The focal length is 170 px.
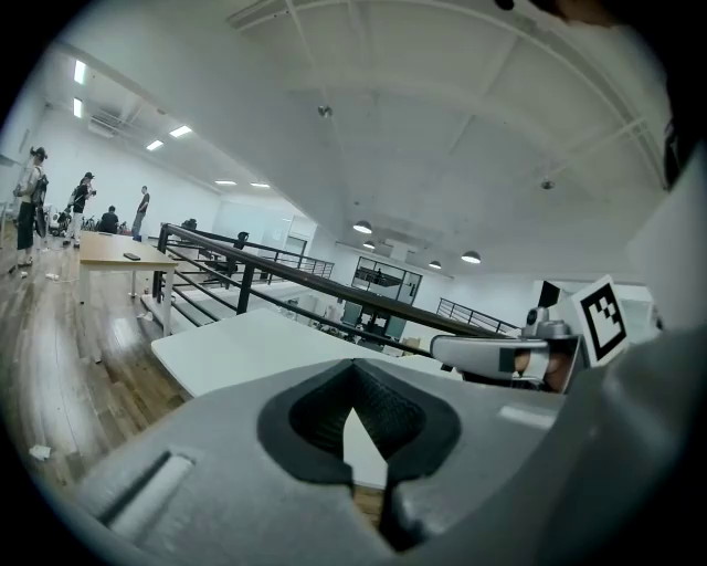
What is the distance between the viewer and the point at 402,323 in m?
8.134

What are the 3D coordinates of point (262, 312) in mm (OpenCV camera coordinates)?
(-470, 181, 813)

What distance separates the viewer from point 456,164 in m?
2.698

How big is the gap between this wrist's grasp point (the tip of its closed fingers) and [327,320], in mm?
898

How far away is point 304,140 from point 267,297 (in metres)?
3.372

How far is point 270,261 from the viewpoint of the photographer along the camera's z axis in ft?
3.308

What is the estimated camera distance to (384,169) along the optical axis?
3.595 metres

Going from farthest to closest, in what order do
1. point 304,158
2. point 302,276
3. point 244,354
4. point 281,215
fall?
point 281,215 → point 304,158 → point 302,276 → point 244,354

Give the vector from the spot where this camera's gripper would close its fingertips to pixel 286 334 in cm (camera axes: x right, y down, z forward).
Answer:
(-29.7, 19.9, 59.1)

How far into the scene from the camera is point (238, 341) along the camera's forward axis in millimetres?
519

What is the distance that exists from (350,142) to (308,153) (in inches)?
36.42

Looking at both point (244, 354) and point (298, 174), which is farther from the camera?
point (298, 174)

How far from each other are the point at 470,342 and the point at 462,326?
3.020 feet

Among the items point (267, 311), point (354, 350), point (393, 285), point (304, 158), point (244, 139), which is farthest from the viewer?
point (393, 285)

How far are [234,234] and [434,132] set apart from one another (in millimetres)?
6447

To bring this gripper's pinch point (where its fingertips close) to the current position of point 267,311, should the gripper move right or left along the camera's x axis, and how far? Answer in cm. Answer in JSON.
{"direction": "left", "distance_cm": 46.3}

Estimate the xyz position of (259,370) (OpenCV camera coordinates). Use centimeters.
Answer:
(-27.9, 28.1, 43.0)

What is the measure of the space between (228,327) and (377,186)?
481.3cm

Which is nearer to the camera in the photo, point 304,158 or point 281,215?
point 304,158

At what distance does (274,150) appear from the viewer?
2.336 meters

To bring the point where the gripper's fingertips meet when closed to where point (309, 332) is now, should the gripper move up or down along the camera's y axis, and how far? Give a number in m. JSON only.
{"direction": "down", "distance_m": 0.217}

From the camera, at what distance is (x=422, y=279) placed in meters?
7.477

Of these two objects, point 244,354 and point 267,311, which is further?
point 267,311

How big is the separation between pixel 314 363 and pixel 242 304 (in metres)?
0.800

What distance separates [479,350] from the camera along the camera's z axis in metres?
0.106

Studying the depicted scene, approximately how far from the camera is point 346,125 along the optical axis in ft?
8.285

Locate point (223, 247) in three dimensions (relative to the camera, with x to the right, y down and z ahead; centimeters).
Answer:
(-94.3, -23.1, 105.0)
